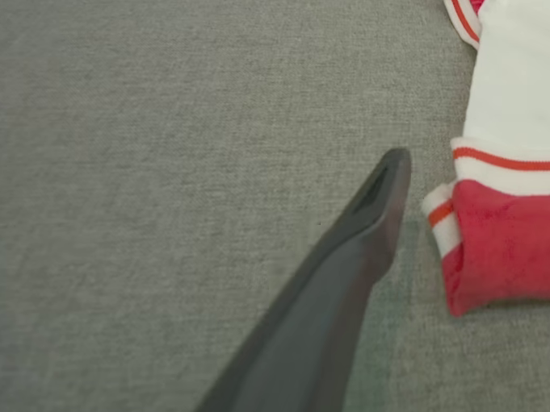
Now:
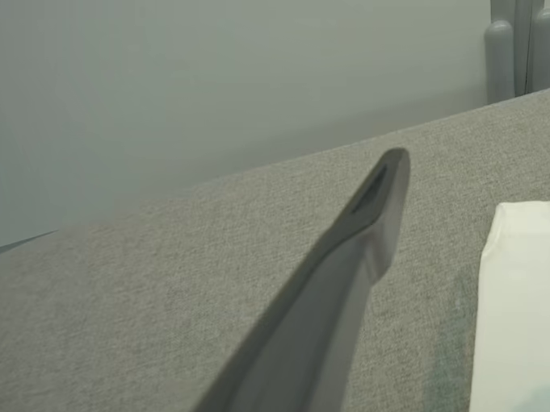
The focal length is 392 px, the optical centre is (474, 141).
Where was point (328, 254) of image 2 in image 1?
on the gripper
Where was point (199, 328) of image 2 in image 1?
out of view
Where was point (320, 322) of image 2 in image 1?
on the gripper
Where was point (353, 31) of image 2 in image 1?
out of view
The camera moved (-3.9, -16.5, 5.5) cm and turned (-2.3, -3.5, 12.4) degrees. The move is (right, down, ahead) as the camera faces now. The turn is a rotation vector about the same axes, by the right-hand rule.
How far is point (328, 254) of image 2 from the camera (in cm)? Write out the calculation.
In image 1: it moves with the camera, so can't triangulate
Depth ≈ 7.3 cm
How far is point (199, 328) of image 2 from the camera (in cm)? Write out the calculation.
In image 1: out of view, so can't triangulate
Depth ≈ 17.1 cm
